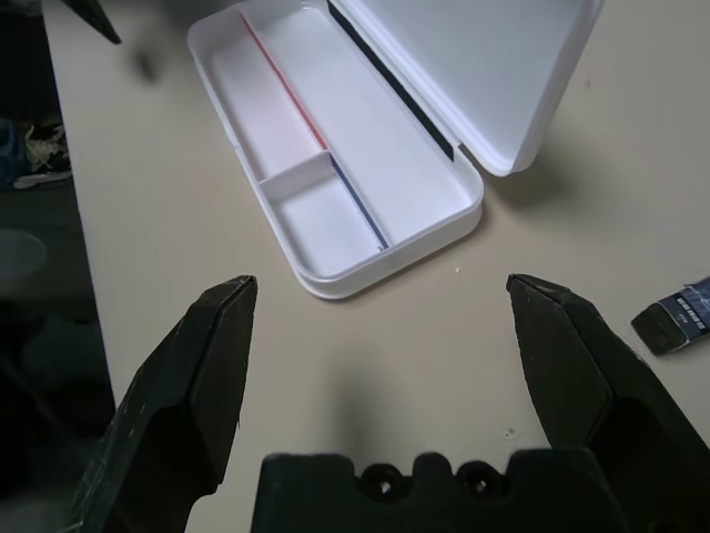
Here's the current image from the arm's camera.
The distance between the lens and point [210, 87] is 24.3 cm.
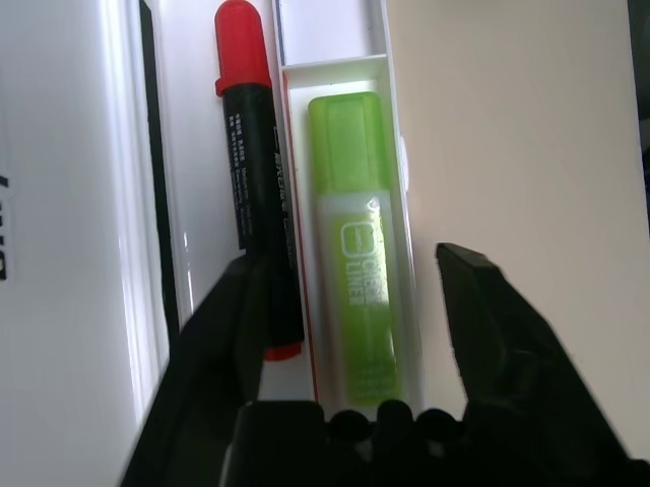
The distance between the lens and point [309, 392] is 13.8 cm.
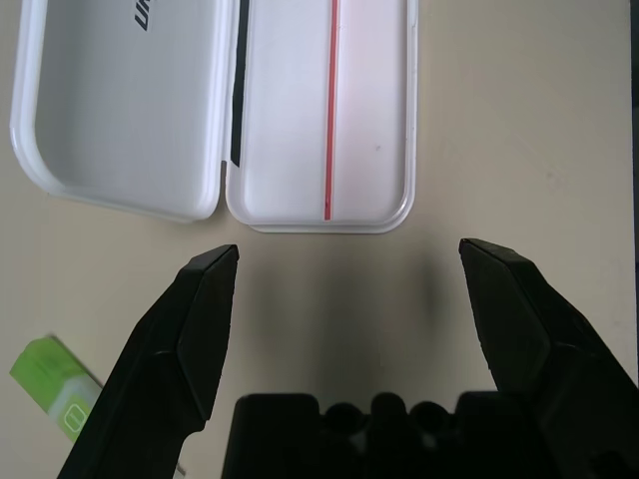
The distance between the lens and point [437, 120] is 17.7 cm.
